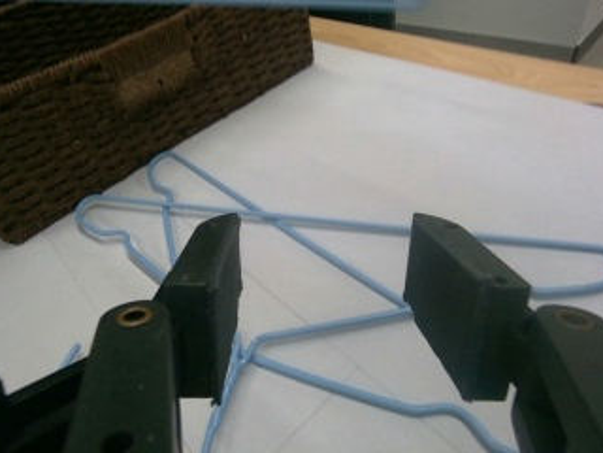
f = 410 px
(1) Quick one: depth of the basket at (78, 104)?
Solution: The distance from the camera to the basket at (78, 104) is 326 mm.
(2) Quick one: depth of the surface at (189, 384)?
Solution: The distance from the camera to the surface at (189, 384) is 75 mm.
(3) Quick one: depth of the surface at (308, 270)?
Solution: The distance from the camera to the surface at (308, 270) is 275 mm.
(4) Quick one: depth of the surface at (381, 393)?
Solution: The distance from the camera to the surface at (381, 393) is 212 mm.
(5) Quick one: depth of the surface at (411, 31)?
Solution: The distance from the camera to the surface at (411, 31) is 1851 mm.
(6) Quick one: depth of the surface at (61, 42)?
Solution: The distance from the camera to the surface at (61, 42) is 508 mm.
